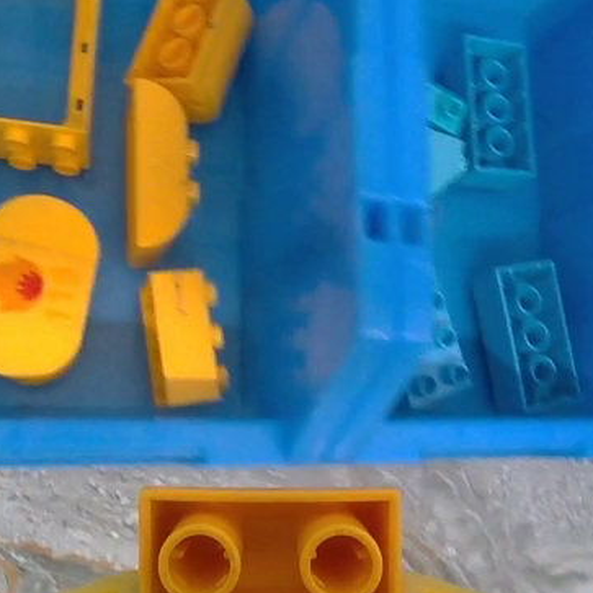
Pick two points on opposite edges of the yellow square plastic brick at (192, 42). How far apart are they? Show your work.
Actual span ≈ 3.8 cm
Edge pixels: (148, 26), (238, 60)
Span in the image = √((238 − 148)² + (60 − 26)²) = 96 px
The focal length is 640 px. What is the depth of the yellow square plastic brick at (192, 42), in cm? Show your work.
Depth = focal length × actual span ÷ span in the image = 640 × 3.8 ÷ 96 = 25.3 cm
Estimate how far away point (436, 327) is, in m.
0.27
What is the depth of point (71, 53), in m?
0.26
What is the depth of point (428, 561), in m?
0.29
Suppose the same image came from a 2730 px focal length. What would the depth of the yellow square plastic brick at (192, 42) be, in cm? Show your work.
Depth = focal length × actual span ÷ span in the image = 2730 × 3.8 ÷ 96 = 108.1 cm
